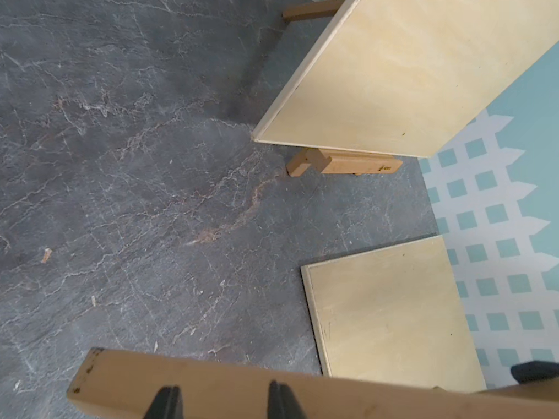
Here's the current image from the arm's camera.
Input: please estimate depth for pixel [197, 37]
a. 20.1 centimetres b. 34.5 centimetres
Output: b
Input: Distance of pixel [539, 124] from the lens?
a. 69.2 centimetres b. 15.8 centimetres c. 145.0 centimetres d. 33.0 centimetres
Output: a
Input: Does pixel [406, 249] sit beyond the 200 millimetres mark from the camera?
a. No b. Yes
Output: b
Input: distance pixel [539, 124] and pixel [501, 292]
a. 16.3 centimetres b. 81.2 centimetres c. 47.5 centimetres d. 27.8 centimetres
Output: d
